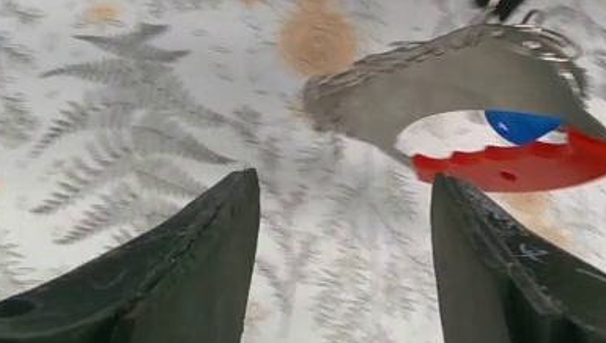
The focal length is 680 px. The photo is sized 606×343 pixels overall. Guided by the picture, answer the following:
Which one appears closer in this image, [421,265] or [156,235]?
[156,235]

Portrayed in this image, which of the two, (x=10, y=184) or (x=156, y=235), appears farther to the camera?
(x=10, y=184)

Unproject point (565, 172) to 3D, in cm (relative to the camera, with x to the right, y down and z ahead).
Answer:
(9.6, 0.0, 24.1)

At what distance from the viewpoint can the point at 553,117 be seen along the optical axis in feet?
0.713

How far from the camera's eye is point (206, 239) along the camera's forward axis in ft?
0.340

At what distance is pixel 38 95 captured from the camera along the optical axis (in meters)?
0.362

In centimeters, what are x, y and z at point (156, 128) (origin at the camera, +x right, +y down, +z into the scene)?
(-7.7, -2.4, 36.5)

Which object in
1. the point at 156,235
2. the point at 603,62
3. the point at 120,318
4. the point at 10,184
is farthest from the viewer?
the point at 603,62

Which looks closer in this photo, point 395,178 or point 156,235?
point 156,235

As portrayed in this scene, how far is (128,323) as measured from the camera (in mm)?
71

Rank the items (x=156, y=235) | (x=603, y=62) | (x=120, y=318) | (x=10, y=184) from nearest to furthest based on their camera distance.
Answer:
(x=120, y=318) < (x=156, y=235) < (x=10, y=184) < (x=603, y=62)

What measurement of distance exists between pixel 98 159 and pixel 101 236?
0.040m

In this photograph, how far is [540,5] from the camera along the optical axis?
1.334 ft

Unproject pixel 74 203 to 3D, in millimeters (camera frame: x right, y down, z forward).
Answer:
(-114, 15, 352)

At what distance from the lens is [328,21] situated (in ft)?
1.277

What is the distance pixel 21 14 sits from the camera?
370mm

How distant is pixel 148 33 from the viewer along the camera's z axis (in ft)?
1.232

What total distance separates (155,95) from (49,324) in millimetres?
310

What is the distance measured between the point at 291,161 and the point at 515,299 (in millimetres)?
292

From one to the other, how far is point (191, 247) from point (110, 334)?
33 mm

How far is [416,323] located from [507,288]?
0.930 ft

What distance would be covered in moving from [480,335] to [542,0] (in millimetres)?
363

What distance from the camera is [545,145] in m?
0.235
